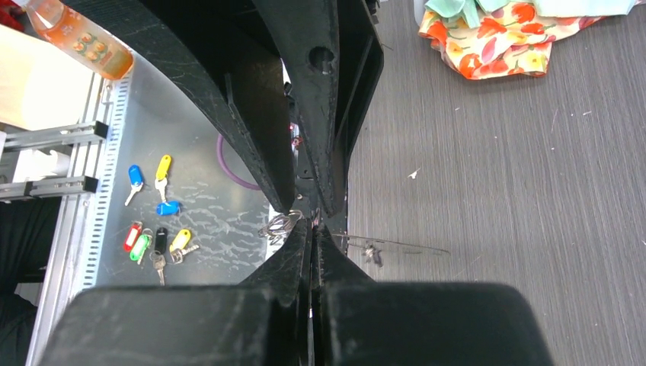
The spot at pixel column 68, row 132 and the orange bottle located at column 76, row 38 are 20 cm apart.
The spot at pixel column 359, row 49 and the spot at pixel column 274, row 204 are 8 cm apart.
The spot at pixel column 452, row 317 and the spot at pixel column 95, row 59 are 79 cm apart.
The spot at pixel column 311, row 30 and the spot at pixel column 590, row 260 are 49 cm apart.
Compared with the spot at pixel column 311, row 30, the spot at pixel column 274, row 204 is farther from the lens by 7 cm.
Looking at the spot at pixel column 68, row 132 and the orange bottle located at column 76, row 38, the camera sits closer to the orange bottle located at column 76, row 38.
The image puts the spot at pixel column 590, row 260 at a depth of 41 cm.
